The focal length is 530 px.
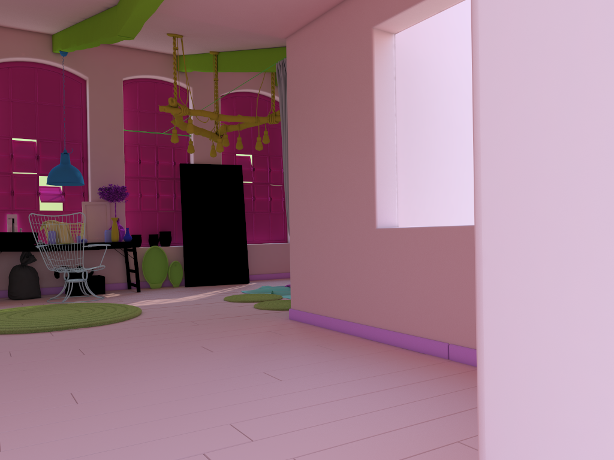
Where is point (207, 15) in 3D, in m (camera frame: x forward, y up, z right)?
(4.93, 2.05, -0.93)

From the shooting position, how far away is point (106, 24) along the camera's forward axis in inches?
198

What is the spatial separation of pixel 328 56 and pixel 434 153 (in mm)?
1309

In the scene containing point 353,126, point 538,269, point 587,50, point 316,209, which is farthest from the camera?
point 316,209

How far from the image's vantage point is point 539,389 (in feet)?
2.08

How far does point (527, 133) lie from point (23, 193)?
360 inches

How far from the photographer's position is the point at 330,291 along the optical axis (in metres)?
4.92

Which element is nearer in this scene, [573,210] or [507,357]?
[573,210]

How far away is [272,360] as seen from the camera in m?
3.77

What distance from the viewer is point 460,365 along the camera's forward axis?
3530 mm

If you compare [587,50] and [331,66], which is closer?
[587,50]

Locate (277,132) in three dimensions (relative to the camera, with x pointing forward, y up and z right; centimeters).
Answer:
(1086, 211, -61)

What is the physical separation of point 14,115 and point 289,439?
26.4 ft

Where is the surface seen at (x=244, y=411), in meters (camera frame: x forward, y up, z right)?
(2.68, -0.88, -0.32)

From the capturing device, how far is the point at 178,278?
9.34 meters

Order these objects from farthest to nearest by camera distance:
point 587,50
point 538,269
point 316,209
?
1. point 316,209
2. point 538,269
3. point 587,50

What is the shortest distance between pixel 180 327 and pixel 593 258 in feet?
16.1

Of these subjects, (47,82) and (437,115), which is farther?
(47,82)

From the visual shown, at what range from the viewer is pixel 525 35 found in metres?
0.64

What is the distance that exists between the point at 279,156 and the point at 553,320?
411 inches

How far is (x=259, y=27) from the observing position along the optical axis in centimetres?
523

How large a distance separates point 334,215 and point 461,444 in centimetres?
286

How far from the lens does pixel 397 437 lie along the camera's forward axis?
2.31 metres
